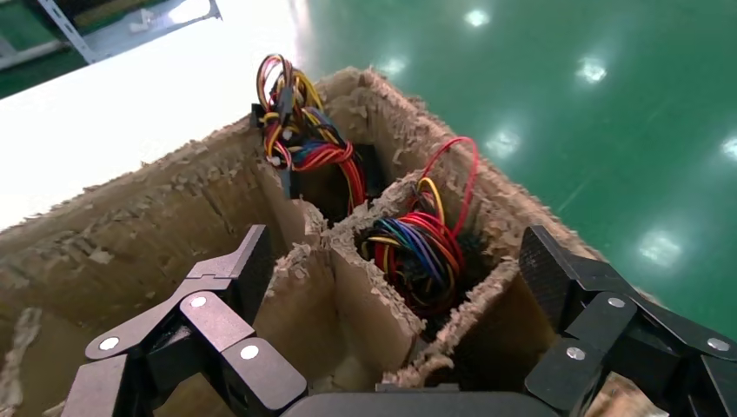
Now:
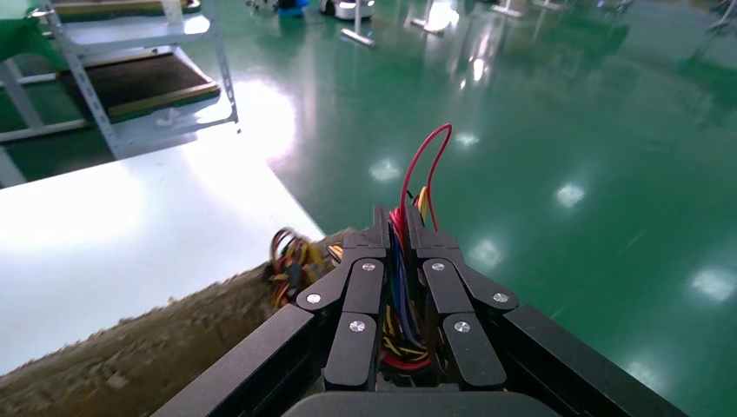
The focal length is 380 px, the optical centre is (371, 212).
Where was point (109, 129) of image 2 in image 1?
[81, 41]
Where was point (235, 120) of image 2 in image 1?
[216, 15]
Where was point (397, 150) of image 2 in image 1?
[404, 34]
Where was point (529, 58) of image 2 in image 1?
out of view
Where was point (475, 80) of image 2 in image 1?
out of view
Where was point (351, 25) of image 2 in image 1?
out of view
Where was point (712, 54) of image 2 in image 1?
out of view
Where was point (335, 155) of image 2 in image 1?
[333, 46]
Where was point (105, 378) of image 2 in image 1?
[86, 253]
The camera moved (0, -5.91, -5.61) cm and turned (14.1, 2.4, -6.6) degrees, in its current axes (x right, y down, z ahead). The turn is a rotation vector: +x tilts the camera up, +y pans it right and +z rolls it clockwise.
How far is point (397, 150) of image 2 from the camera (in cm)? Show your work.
In image 1: (404, 34)
Lens distortion: small
With the camera's turn undone = (404, 34) rotated by (-14.1, -2.4, 6.6) degrees = (400, 142)
Parallax in y = 142 - 150 = -8 px, too small to triangulate
Depth by eye: about 221.7 cm
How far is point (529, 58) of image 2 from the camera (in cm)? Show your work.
In image 1: out of view, so can't triangulate
Depth by eye: about 343.3 cm
